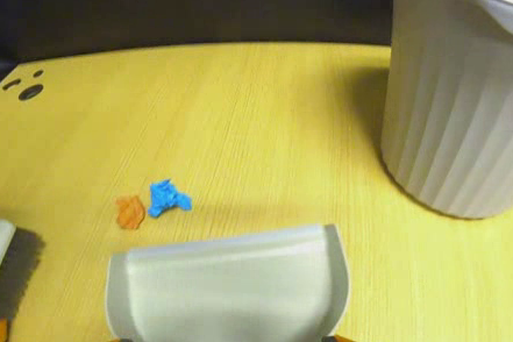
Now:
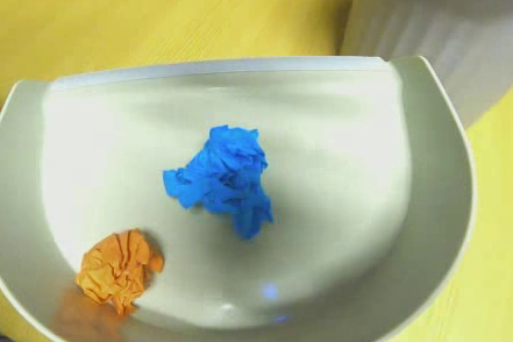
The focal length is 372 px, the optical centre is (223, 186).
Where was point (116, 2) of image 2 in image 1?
[121, 130]
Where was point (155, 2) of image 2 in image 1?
[164, 123]
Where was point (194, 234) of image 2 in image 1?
out of view
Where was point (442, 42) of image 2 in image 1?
out of view
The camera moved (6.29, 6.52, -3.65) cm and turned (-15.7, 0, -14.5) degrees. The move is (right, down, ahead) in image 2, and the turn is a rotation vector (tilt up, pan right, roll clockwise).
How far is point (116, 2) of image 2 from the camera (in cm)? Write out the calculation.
Match in image 1: (121, 130)
Lens distortion: too large to triangulate
Depth: about 48.2 cm
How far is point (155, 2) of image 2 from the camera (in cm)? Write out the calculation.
Match in image 1: (164, 123)
Lens distortion: too large to triangulate
Depth: about 47.7 cm
